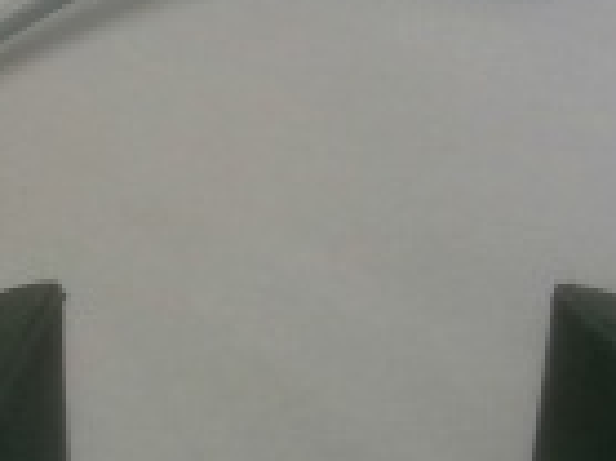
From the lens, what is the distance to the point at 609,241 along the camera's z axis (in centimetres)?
20.0

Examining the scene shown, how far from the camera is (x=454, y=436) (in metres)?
0.172

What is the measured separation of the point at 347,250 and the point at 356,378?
3.1cm

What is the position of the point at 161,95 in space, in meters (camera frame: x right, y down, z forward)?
(-0.036, -0.033, 0.233)

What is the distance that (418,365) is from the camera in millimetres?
182

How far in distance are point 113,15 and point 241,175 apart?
6.9 centimetres

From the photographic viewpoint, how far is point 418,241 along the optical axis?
7.93 inches

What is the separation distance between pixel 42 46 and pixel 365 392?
131 mm

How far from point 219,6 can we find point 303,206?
7.4cm

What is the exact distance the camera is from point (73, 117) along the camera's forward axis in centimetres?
23.0

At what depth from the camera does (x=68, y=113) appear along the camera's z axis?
231mm

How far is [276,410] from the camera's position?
0.177 m

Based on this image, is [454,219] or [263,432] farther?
[454,219]

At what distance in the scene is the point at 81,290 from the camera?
7.73 inches

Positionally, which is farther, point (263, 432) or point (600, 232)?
point (600, 232)

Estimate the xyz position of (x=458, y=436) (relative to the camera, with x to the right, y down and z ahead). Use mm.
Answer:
(26, 37, 172)

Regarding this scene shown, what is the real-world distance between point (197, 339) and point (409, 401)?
0.043 meters

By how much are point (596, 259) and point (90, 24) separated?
5.53 inches

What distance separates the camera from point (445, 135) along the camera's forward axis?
0.726ft

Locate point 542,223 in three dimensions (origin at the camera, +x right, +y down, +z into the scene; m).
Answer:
(0.047, -0.001, 0.203)
